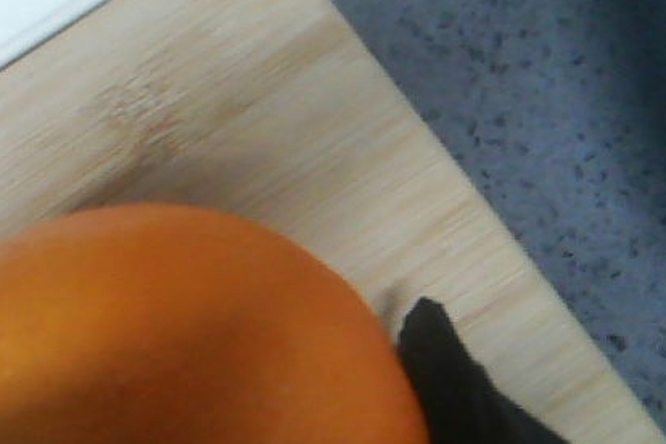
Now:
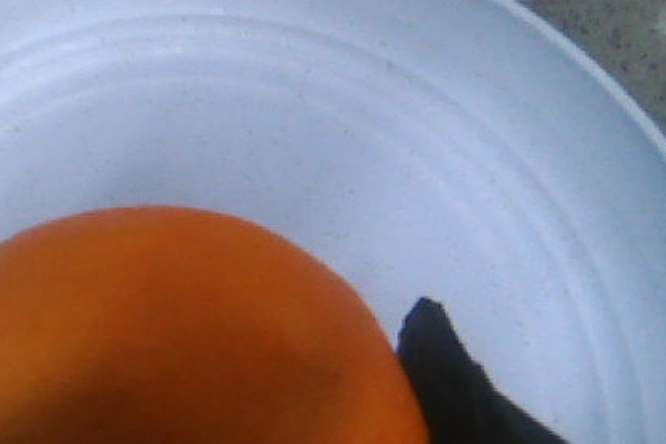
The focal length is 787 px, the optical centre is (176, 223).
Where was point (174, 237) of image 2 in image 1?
moved
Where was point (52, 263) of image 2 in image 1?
moved
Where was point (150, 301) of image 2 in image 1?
moved
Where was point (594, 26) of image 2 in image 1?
out of view
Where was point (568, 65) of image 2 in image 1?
out of view
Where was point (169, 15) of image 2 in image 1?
out of view
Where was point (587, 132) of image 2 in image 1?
out of view
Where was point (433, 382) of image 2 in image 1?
on the gripper
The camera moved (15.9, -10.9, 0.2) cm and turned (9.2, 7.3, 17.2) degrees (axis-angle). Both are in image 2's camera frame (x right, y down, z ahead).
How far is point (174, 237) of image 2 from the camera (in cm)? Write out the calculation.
Match in image 1: it moved, so can't triangulate
Depth by eye: about 9.9 cm
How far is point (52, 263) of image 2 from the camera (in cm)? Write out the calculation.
Match in image 1: it moved, so can't triangulate
Depth by eye: about 9.7 cm
